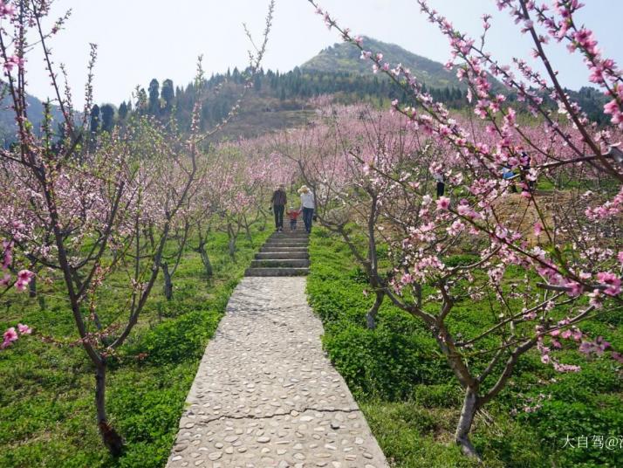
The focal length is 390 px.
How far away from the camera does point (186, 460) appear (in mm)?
4520

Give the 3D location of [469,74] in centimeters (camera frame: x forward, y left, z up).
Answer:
(321, -131, 131)

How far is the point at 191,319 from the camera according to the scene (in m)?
8.97

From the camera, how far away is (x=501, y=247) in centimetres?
404

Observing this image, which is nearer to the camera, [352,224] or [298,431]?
[298,431]

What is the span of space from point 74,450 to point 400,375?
15.8 feet

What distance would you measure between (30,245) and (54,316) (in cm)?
181

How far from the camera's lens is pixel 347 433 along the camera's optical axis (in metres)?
4.97

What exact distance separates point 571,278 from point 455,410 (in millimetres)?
4315

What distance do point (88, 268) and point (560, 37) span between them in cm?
1541

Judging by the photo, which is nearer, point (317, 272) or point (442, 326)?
point (442, 326)

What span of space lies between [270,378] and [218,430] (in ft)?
4.90

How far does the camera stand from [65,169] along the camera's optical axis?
7.26 metres

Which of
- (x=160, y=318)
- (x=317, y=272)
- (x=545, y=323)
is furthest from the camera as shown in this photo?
(x=317, y=272)

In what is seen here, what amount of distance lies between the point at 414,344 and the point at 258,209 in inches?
582

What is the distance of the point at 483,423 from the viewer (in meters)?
5.46

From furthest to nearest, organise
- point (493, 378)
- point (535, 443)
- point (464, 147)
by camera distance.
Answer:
point (493, 378) → point (535, 443) → point (464, 147)

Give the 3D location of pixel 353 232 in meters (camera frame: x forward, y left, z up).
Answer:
(18.91, -2.06, 0.06)

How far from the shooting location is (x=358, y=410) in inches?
216

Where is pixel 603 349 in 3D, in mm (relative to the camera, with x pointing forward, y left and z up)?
(2357, -1768, -700)

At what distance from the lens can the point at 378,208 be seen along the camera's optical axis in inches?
346

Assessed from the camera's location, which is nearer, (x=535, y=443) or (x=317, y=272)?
(x=535, y=443)

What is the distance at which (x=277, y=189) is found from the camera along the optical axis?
1736 cm
